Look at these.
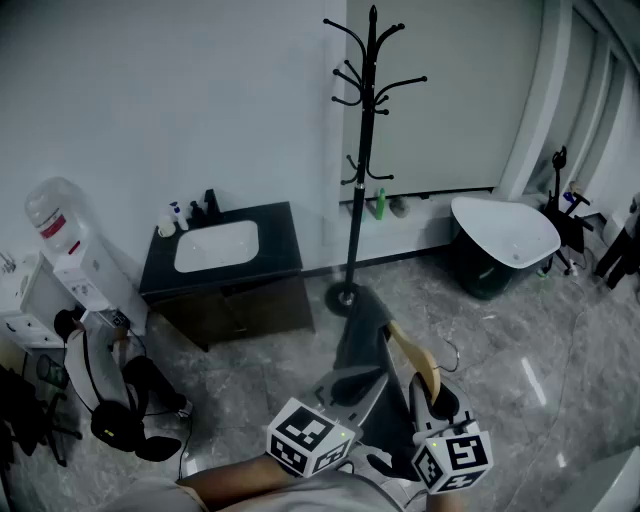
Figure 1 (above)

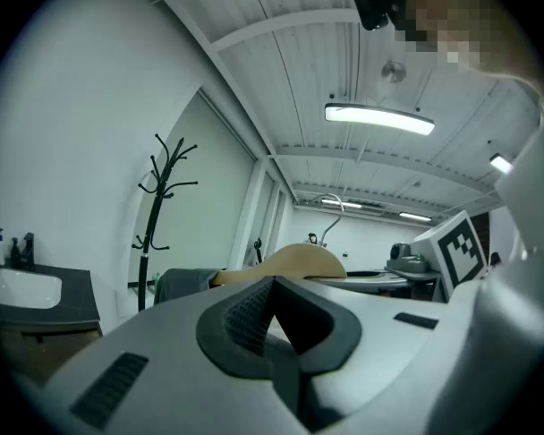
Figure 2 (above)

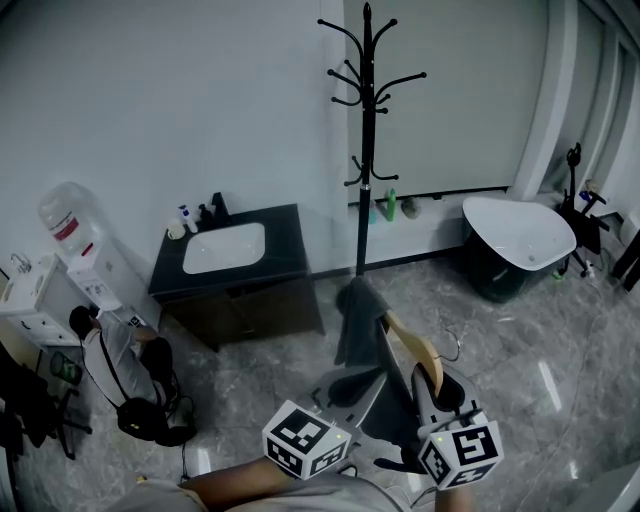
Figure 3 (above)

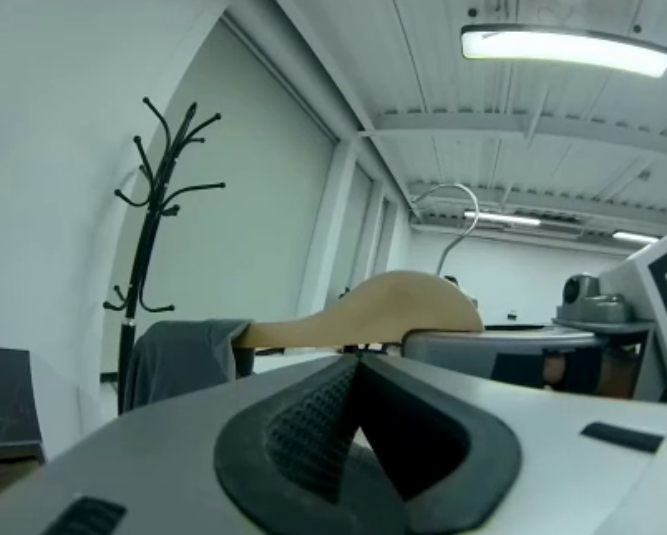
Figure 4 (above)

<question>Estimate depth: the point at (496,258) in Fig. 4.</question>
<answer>About 12.1 ft.</answer>
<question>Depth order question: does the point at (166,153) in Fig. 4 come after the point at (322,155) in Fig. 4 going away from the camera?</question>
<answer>No.</answer>
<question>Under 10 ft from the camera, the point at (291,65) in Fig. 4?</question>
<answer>Yes.</answer>
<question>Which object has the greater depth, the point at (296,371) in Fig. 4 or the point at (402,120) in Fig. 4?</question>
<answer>The point at (402,120) in Fig. 4.</answer>
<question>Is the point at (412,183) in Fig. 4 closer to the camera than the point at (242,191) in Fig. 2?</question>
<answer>No.</answer>
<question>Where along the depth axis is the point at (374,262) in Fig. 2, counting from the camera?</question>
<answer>About 12.0 ft.</answer>
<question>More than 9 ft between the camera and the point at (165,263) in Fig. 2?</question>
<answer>No.</answer>
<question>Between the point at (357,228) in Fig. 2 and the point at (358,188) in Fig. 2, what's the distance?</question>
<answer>About 4.9 ft.</answer>
